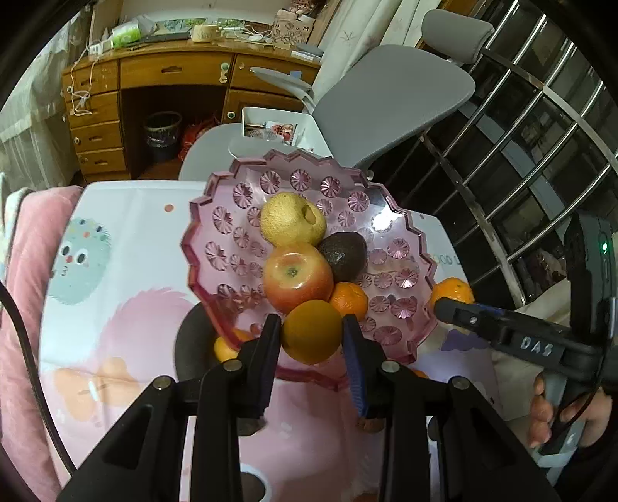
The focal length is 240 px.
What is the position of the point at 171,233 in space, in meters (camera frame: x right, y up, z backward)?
(-0.161, 0.034, -0.247)

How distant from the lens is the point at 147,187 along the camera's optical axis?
26.4 cm

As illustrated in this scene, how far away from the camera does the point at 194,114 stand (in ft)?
3.58

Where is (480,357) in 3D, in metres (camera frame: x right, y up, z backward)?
(0.303, -0.167, -0.310)

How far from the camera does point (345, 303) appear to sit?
226 mm

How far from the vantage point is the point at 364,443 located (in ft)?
0.64

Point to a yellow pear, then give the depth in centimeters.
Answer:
(292, 220), 22.9 centimeters

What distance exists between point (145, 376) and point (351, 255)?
0.24 metres

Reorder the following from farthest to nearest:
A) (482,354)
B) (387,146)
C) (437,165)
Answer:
1. (437,165)
2. (387,146)
3. (482,354)

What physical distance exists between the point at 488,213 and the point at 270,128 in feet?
2.27

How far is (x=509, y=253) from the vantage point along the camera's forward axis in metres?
0.40

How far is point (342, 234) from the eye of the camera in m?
0.26

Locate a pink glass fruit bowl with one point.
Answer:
[398,267]

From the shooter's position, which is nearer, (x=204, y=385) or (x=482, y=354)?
(x=204, y=385)

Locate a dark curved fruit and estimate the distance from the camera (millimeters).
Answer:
(345, 255), 245 millimeters

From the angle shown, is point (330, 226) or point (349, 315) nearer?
point (349, 315)

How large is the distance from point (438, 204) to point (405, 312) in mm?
500

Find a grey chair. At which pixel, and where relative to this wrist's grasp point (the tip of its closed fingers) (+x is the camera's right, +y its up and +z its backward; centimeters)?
(386, 93), offset (19.7, 45.4, -32.8)

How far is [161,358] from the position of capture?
180mm

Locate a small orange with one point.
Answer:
[226, 346]

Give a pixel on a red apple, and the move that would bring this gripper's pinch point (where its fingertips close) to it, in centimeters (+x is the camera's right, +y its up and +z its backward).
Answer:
[297,276], offset (-0.8, 2.2, -7.1)

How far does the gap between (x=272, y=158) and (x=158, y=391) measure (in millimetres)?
268

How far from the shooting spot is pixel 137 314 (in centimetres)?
19.0
